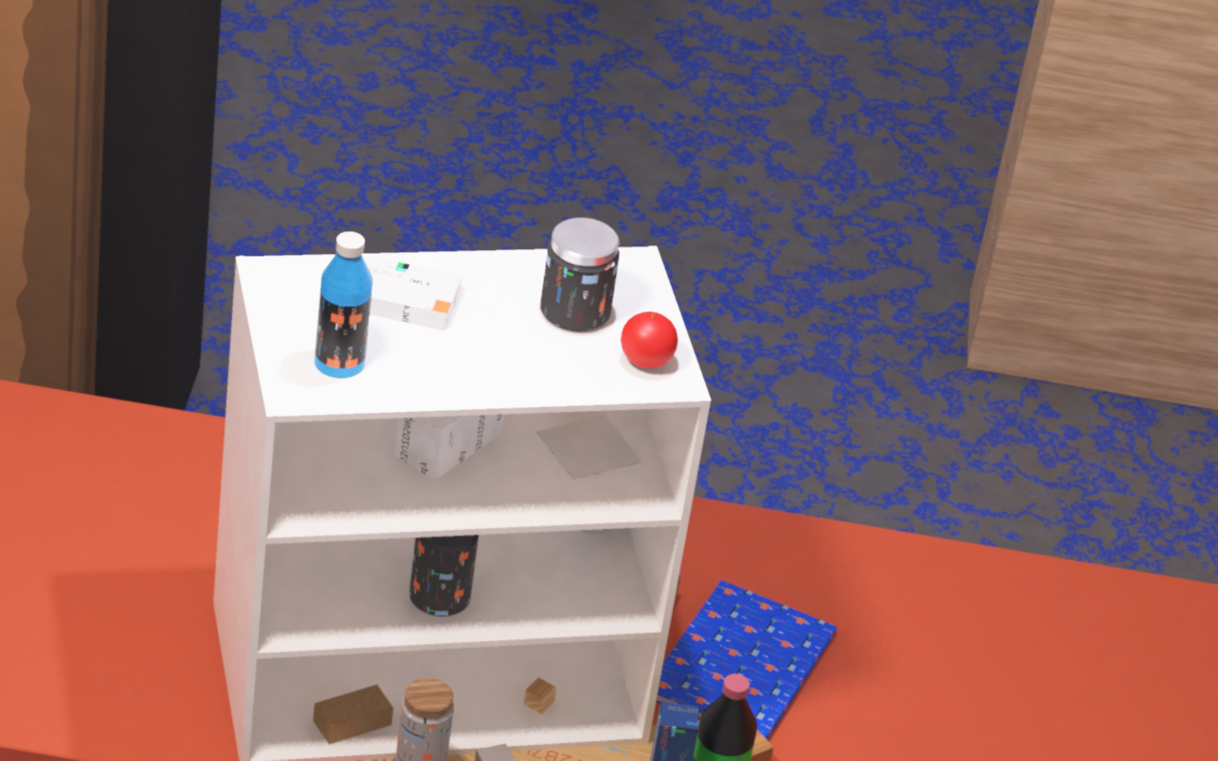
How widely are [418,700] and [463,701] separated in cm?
20.4

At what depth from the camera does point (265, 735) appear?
4047 mm

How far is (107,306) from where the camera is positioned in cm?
520.3

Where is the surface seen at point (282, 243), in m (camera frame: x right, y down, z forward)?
(-0.579, -0.244, 5.927)

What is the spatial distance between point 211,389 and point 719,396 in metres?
0.87

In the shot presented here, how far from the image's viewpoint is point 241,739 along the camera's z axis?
3997 millimetres

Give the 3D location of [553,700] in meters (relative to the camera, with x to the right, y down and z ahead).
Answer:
(-0.069, 0.397, 4.147)

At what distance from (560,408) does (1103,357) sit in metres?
2.27

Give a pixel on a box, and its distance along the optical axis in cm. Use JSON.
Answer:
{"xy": [353, 713], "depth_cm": 405.0}

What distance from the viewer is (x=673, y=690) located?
13.761 ft

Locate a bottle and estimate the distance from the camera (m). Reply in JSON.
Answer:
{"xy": [727, 725], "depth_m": 3.931}

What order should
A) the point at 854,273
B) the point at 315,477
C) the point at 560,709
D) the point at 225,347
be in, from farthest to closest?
the point at 854,273, the point at 225,347, the point at 560,709, the point at 315,477

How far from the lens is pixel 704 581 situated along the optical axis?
14.372 feet

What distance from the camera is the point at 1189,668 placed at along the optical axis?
14.319ft

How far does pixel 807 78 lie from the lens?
6.55 metres

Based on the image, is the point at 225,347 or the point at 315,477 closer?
the point at 315,477

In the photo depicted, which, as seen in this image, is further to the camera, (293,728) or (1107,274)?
(1107,274)

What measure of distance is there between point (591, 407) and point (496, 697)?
543mm

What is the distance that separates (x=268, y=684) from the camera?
13.507ft
